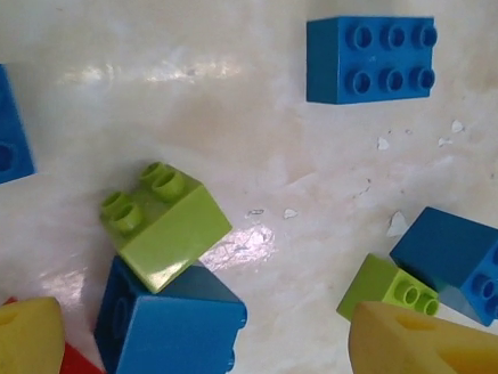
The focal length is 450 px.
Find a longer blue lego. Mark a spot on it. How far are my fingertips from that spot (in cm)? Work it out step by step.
Where the fingertips would meet: at (207, 322), depth ≈ 9.4 cm
Longer blue lego: at (467, 260), depth ≈ 18.7 cm
Ahead = object depth - fingertip depth = 18.7 - 9.4 = 9.3 cm
Right of the fingertips ≈ 11.1 cm
Down from the fingertips ≈ 0.9 cm
Distance = √(ahead² + right² + down²) = √(9.3² + 11.1² + 0.9²) = 14.5 cm
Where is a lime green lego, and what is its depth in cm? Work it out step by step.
Location: (161, 224)
Opposite edges: (119, 255), (203, 187)
Size in pixels = √((203 - 119)² + (255 - 187)²) = 108 px
Physical size ≈ 3.2 cm
Distance from the camera = focal length × physical size / size in pixels = 450 × 3.2 / 108 = 13.3 cm
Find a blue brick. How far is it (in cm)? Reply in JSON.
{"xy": [169, 340], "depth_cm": 13.9}
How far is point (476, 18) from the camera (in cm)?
21.2
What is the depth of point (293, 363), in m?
0.203
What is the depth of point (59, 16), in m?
0.140
